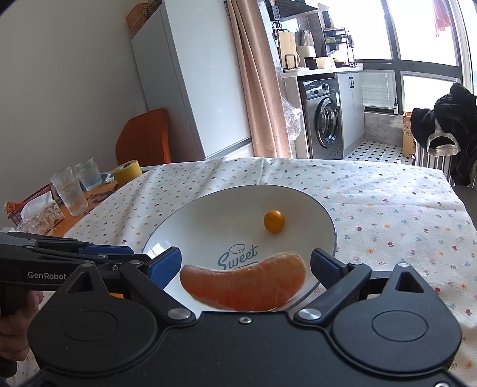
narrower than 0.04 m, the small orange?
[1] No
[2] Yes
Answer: 2
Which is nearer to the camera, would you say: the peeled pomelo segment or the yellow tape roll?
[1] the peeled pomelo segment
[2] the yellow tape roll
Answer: 1
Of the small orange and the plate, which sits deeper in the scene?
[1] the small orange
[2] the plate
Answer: 2
